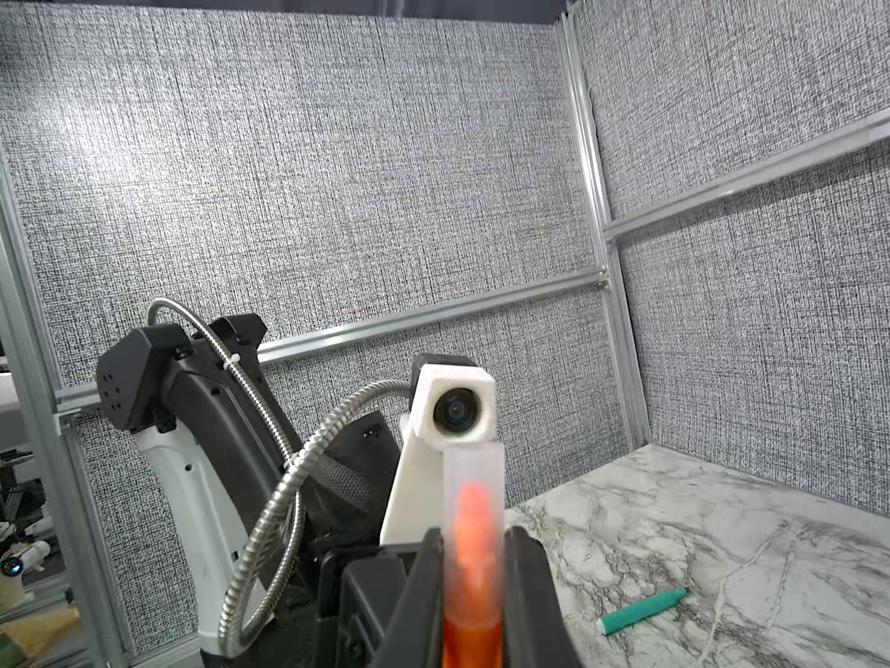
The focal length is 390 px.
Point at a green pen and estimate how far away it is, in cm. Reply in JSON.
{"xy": [664, 600], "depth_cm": 45.3}
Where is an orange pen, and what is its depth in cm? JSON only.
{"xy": [469, 648], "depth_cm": 8.0}
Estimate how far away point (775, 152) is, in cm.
58.3
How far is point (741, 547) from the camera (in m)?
0.518
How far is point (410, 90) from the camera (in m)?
0.762
